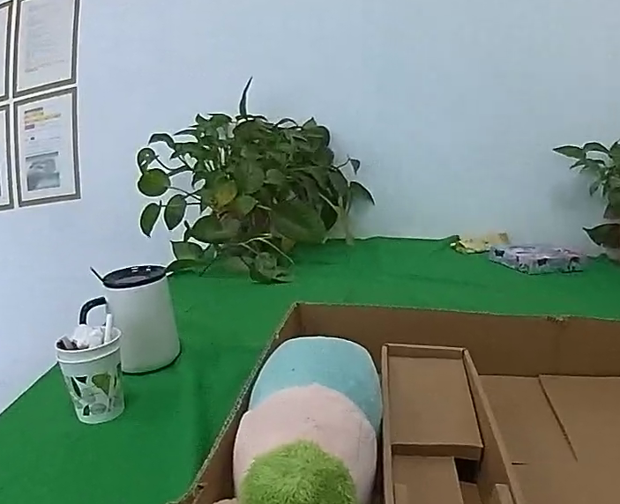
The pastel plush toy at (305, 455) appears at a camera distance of 31 cm.
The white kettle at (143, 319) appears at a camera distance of 70 cm.
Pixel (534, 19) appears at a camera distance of 128 cm.
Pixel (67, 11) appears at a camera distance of 149 cm.
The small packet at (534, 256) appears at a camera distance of 120 cm.
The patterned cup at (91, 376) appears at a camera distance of 56 cm.
